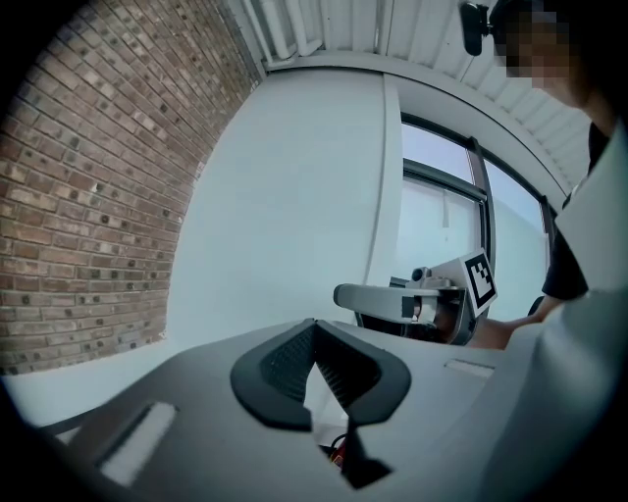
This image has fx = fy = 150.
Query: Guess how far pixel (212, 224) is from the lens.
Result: Approx. 0.685 m
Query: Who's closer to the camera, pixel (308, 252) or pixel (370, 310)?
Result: Pixel (370, 310)
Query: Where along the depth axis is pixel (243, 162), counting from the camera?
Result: Approx. 0.713 m
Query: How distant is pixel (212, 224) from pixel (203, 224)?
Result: Approx. 0.069 m
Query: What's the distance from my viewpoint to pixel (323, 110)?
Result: Approx. 0.709 m
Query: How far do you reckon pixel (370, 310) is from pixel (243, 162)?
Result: Approx. 0.906 m
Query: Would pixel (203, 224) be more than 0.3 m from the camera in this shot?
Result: Yes
